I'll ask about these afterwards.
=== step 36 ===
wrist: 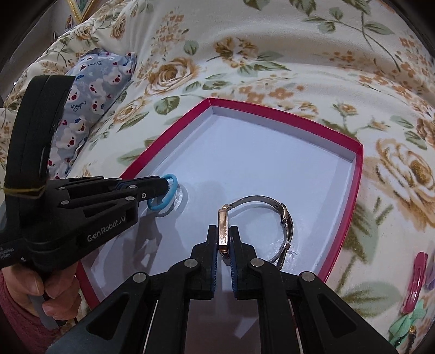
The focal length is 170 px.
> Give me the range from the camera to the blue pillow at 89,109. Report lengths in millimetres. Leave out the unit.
392
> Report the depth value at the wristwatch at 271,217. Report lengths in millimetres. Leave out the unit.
136
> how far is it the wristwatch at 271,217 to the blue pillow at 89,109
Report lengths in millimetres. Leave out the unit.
623
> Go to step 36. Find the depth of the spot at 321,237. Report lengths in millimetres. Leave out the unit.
116
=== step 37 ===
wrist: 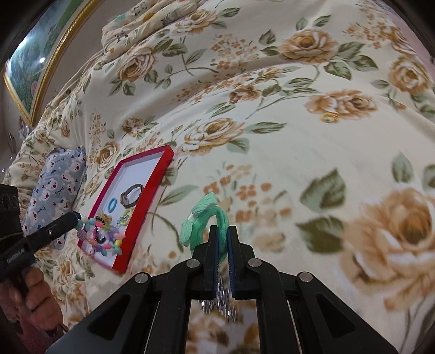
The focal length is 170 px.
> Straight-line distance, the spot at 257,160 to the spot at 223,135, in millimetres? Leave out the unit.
108
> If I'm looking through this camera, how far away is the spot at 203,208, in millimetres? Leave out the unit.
121
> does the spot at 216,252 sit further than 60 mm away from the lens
Yep.
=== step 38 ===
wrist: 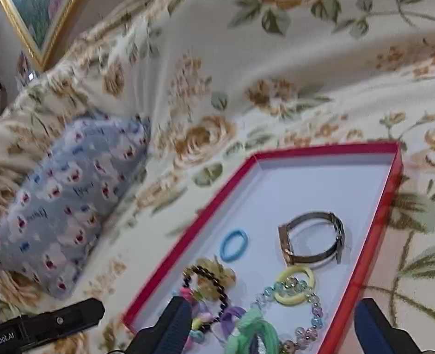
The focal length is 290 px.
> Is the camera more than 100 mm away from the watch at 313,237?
Yep.
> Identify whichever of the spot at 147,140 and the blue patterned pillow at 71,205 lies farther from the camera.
spot at 147,140
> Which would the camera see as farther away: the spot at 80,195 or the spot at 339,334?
spot at 80,195
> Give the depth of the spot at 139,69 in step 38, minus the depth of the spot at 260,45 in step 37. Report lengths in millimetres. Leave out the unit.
394
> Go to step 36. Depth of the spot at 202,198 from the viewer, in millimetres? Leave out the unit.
163
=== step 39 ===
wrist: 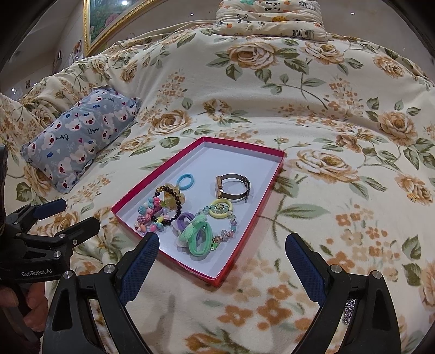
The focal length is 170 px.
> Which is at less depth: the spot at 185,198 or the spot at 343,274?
spot at 343,274
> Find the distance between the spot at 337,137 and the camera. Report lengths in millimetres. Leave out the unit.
372
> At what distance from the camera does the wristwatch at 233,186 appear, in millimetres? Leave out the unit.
298
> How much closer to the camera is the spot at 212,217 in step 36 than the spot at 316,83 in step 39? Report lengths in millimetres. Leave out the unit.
254
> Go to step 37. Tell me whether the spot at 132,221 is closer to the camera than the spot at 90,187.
Yep.
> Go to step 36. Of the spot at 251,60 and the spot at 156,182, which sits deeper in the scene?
spot at 251,60
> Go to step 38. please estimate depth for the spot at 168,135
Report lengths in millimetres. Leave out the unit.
730
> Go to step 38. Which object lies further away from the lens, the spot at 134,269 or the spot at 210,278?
spot at 134,269
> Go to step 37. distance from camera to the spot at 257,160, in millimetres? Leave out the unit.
238
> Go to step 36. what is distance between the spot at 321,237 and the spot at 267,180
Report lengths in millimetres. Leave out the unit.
73
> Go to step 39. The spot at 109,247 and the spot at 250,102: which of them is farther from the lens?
spot at 250,102
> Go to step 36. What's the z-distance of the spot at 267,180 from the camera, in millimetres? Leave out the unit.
156
